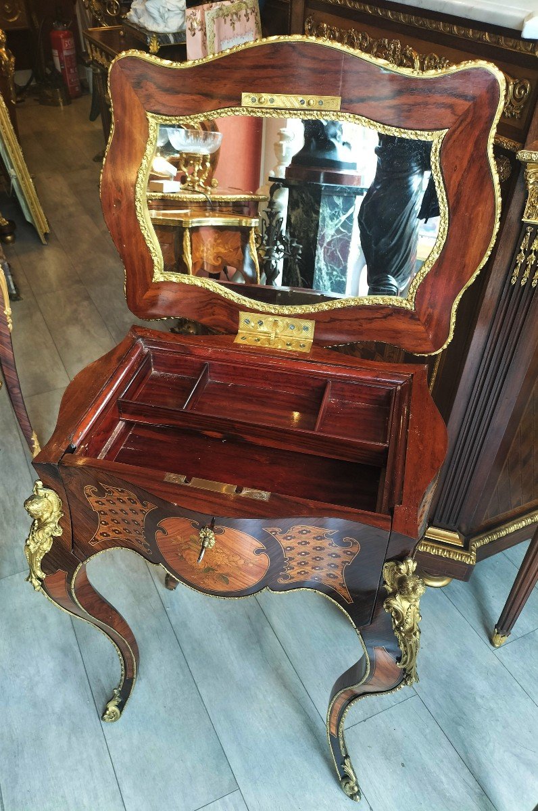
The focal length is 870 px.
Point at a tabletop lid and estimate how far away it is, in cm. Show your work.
Position in the image: (324, 215)
Edges: (104, 176), (497, 205)
Apparent span = sqrt((497 - 104)**2 + (205 - 176)**2) = 394 px
Physical span ~ 59.3 cm
Depth = focal length * physical span / apparent span = 870 * 59.3 / 394 = 130.9 cm
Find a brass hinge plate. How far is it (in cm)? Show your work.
Position in the image: (290, 101)
Edges: (241, 100), (340, 103)
Apparent span = sqrt((340 - 241)**2 + (103 - 100)**2) = 99 px
Physical span ~ 14.2 cm
Depth = focal length * physical span / apparent span = 870 * 14.2 / 99 = 124.8 cm
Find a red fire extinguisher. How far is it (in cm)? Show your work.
Position in the image: (65, 57)
Edges: (57, 23), (75, 98)
Apparent span = sqrt((75 - 57)**2 + (98 - 23)**2) = 77 px
Physical span ~ 41.9 cm
Depth = focal length * physical span / apparent span = 870 * 41.9 / 77 = 473.4 cm
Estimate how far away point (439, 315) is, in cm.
134.6
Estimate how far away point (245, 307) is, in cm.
143.5
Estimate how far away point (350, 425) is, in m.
1.379
